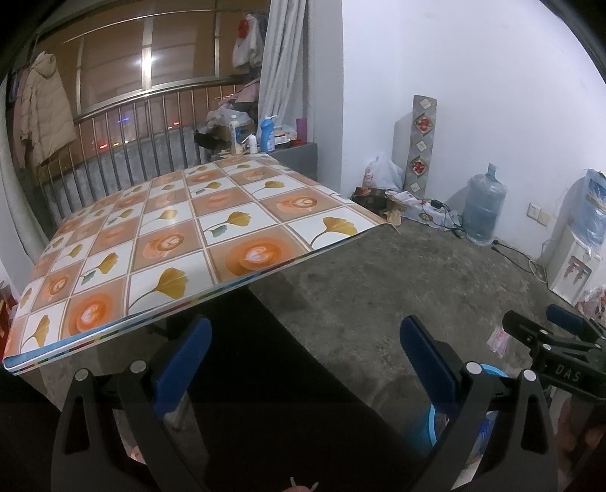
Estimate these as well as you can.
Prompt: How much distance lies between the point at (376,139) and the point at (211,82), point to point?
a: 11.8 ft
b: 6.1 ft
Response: b

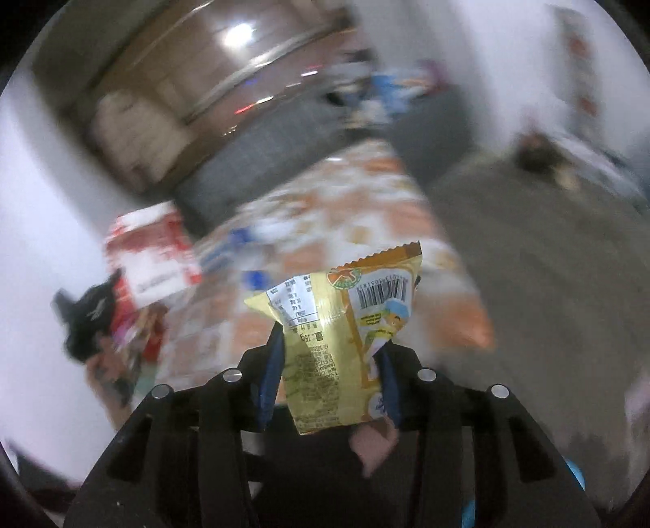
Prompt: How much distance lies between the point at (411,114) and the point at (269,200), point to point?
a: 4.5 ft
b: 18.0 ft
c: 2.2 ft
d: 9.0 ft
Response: c

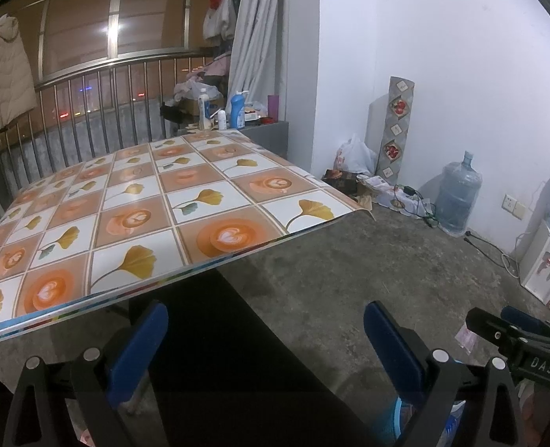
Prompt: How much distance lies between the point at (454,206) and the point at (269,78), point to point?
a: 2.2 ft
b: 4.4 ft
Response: b

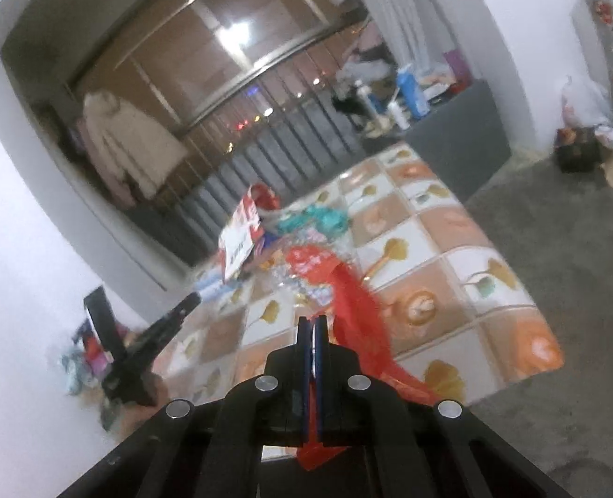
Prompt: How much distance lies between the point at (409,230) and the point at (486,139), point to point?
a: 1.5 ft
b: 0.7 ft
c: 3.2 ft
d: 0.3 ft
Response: c

